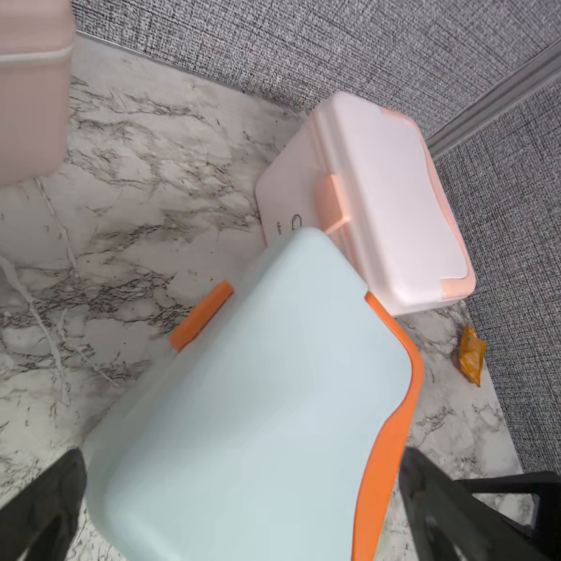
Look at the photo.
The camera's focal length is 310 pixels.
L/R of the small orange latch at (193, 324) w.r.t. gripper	left
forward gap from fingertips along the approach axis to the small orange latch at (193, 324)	9.3 cm
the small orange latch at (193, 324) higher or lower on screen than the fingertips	higher
